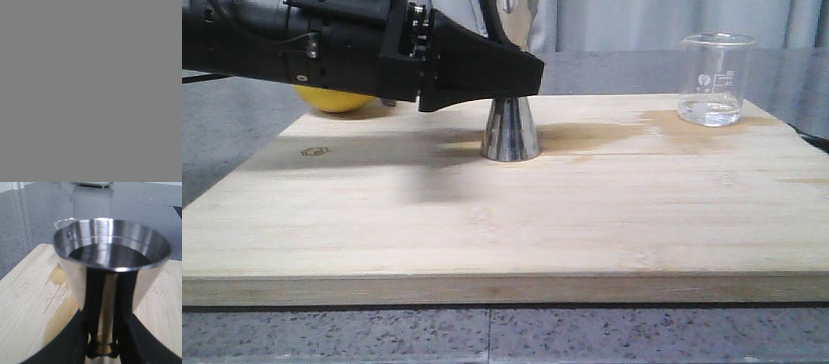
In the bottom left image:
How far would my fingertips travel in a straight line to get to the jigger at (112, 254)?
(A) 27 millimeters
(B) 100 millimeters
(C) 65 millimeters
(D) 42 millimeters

(D) 42 millimeters

